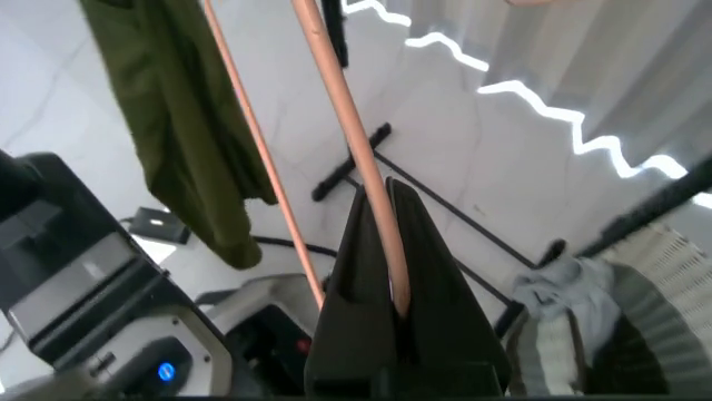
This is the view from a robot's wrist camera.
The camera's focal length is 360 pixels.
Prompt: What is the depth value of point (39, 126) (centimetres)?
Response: 155.6 cm or so.

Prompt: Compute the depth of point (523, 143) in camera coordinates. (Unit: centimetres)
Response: Maybe 133.3 cm.

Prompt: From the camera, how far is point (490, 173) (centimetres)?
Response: It's about 128.7 cm away.

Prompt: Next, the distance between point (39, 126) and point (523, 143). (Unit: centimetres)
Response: That's roughly 204.7 cm.

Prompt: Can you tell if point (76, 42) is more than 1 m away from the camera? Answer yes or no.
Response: Yes

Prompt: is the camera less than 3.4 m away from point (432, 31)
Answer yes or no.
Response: Yes

